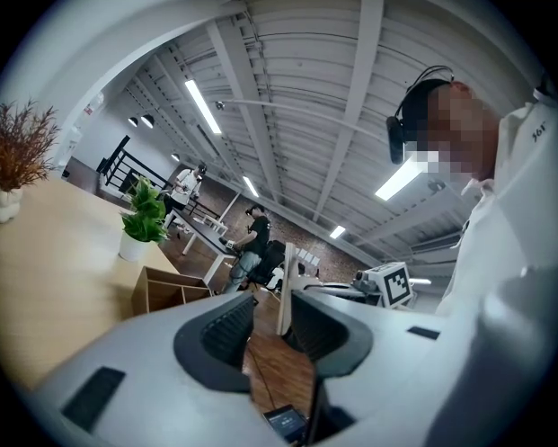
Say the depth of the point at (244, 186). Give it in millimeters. roughly 4923 mm
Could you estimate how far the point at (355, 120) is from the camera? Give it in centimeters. roughly 115.0 cm
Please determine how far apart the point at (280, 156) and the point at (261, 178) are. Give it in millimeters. roughly 1703 mm
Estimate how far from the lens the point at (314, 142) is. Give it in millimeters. roughly 2121 mm
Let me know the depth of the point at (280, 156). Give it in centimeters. roughly 300.7 cm
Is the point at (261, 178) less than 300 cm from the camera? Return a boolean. false
